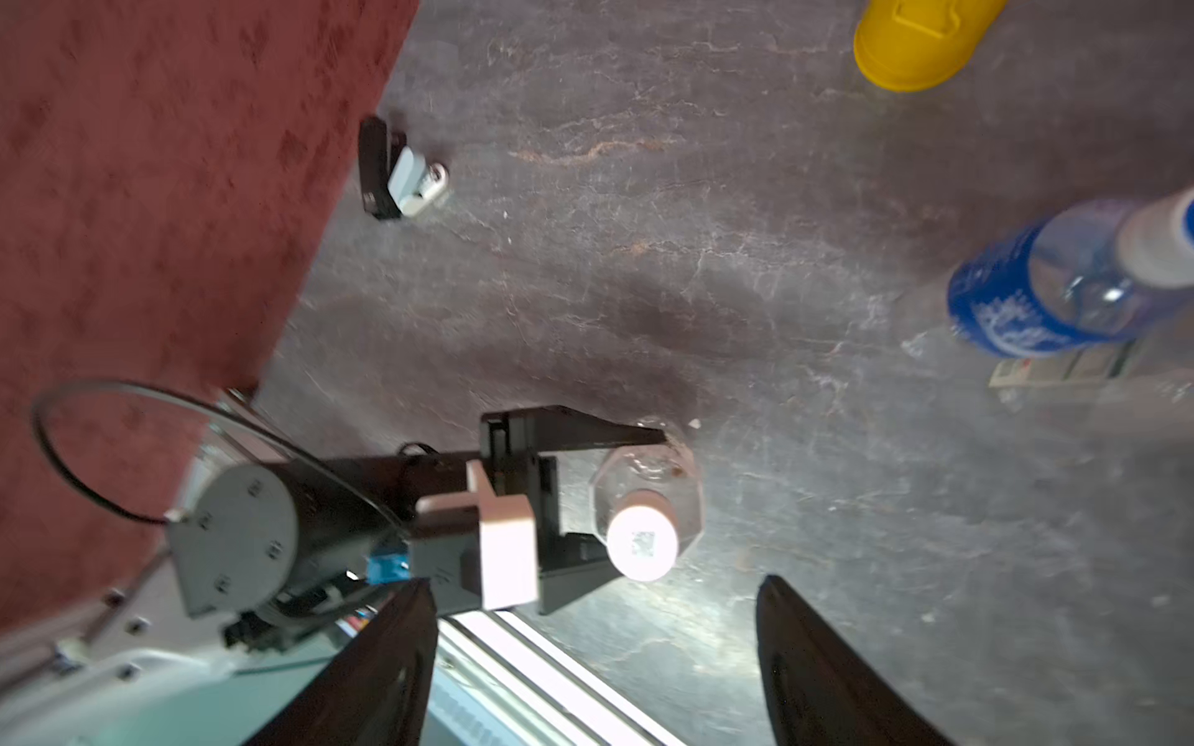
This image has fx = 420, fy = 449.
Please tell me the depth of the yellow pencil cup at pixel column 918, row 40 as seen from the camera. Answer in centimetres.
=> about 31.5 cm
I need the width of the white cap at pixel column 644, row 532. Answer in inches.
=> about 1.1 in
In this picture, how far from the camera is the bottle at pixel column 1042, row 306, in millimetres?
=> about 193 mm
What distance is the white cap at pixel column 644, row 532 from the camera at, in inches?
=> about 6.8 in
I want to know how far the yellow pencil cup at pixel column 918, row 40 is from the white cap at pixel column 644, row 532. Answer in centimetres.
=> about 39.5 cm
